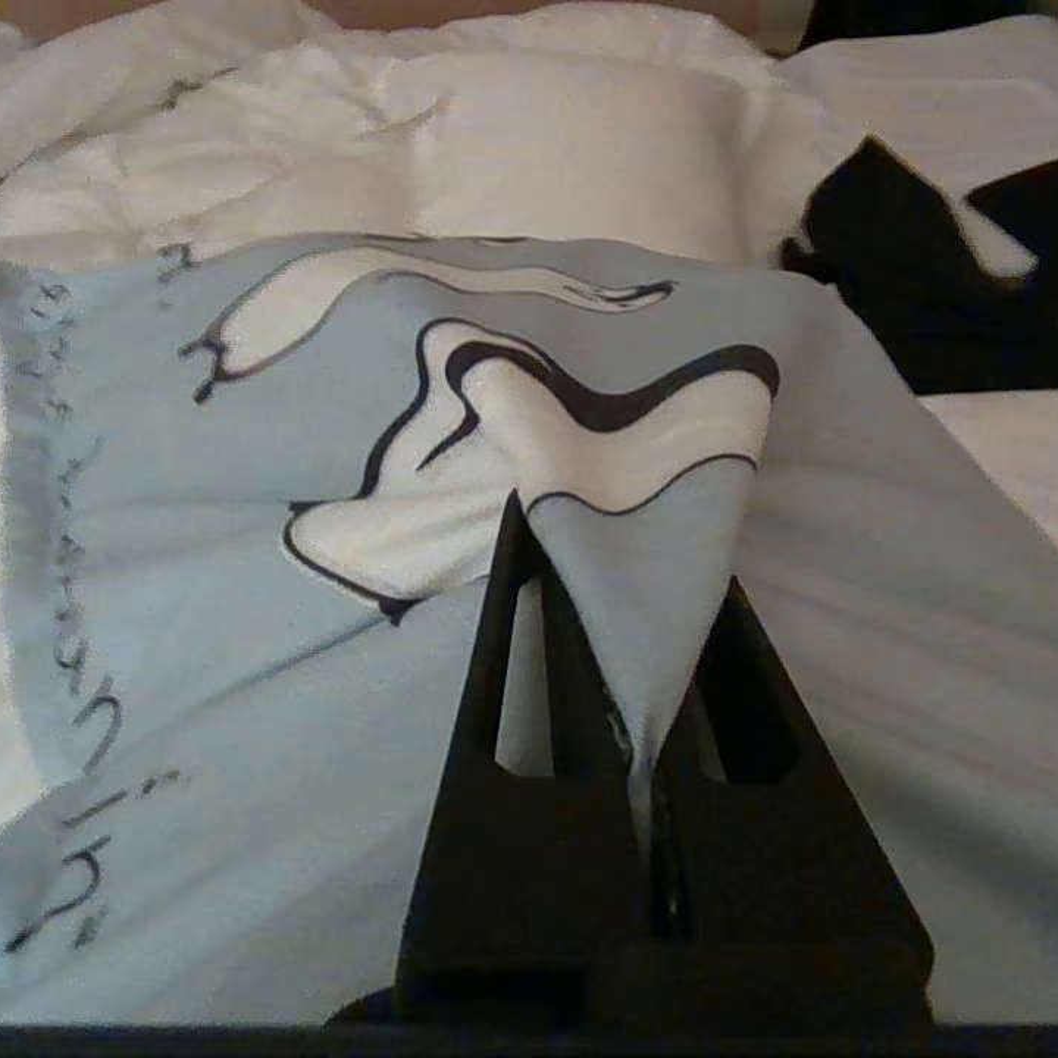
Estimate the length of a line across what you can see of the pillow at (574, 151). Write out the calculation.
Physical size: about 37.1 cm
Edges: (415, 136), (737, 167)
Apparent size = sqrt((737 - 415)^2 + (167 - 136)^2) = 323 px
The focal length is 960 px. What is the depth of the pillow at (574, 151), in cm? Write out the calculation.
Distance = focal length * physical size / apparent size = 960 * 37.1 / 323 = 110.3 cm
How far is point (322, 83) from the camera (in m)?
1.238
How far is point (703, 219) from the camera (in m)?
0.979
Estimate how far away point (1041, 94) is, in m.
1.202
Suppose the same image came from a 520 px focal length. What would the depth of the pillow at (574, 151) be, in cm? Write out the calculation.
Distance = focal length * physical size / apparent size = 520 * 37.1 / 323 = 59.7 cm
